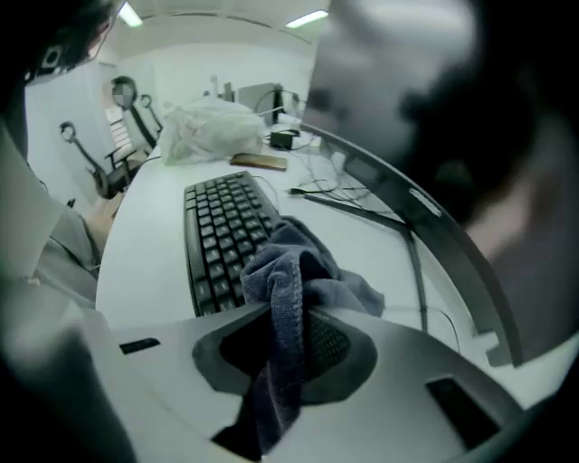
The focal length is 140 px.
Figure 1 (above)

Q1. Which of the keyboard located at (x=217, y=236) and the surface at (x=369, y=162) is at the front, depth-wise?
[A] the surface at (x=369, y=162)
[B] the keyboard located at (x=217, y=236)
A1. [B]

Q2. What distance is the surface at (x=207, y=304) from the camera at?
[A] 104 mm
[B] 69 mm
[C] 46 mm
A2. [A]

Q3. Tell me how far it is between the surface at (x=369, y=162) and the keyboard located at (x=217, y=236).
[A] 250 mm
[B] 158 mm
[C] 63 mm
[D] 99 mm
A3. [A]

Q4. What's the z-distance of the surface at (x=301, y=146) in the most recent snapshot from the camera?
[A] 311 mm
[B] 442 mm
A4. [B]

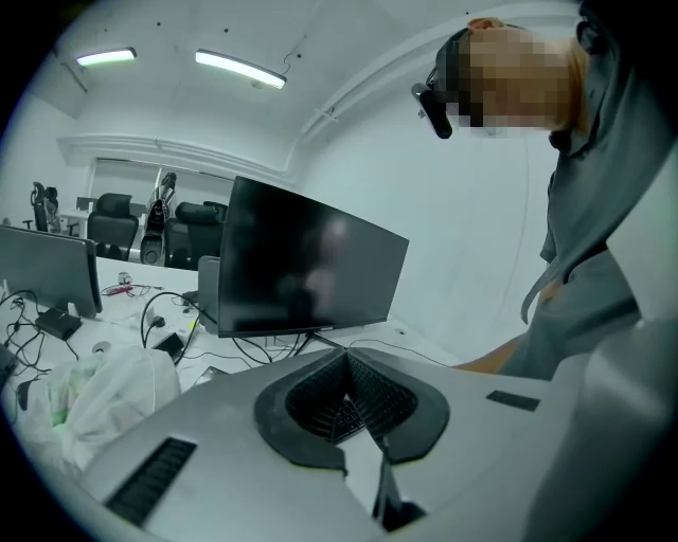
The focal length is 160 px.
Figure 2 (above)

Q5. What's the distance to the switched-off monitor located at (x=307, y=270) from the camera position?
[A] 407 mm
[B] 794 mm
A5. [A]

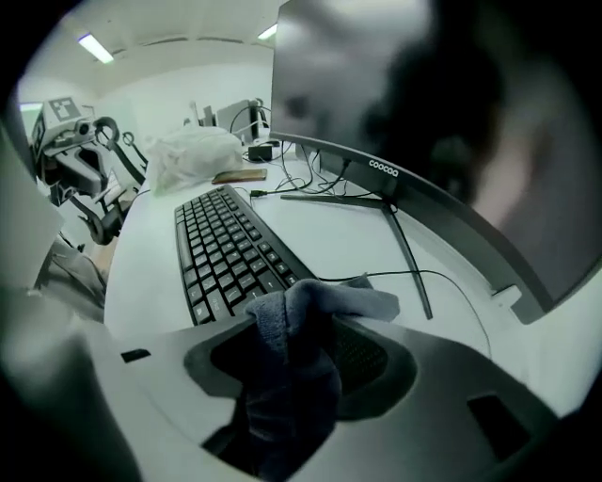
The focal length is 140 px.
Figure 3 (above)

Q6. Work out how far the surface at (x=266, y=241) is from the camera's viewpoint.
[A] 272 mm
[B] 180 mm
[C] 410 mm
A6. [B]

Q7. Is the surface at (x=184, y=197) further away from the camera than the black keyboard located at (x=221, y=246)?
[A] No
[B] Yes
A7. [B]

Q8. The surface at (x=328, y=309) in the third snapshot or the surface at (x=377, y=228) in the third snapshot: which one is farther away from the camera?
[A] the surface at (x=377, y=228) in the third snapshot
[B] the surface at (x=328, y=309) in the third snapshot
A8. [A]

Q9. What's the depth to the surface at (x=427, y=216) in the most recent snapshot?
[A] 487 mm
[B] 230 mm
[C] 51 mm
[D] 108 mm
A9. [B]

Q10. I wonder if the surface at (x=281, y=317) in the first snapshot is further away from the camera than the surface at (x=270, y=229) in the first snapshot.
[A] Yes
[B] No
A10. [B]

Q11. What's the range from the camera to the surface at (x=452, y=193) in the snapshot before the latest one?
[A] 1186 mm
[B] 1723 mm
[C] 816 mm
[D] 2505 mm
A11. [C]

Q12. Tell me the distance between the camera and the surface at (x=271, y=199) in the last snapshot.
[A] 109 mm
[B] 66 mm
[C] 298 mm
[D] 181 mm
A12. [C]

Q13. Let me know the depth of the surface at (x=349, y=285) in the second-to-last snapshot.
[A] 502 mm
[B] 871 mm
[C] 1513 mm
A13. [A]

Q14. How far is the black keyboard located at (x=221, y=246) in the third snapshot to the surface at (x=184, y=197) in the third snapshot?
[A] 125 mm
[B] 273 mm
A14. [B]

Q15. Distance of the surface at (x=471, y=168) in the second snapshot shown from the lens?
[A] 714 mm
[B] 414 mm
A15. [A]

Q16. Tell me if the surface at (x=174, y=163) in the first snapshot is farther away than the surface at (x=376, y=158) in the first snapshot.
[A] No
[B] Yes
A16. [B]

